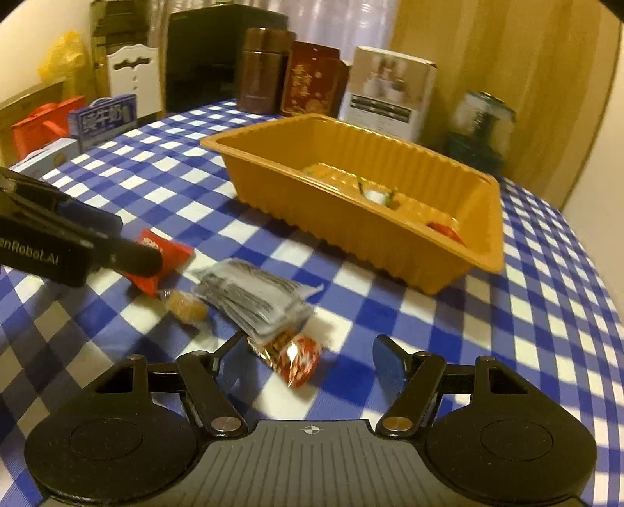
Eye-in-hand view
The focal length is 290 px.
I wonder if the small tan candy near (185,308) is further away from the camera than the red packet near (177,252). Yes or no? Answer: No.
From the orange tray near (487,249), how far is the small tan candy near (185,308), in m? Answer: Around 0.203 metres.
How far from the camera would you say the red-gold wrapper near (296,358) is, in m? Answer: Around 0.146 metres.
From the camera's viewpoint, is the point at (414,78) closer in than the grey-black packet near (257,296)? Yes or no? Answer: No.
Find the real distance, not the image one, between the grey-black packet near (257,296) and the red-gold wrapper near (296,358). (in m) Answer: Around 0.042 metres.
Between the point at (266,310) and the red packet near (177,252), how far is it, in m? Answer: Around 0.097 metres.
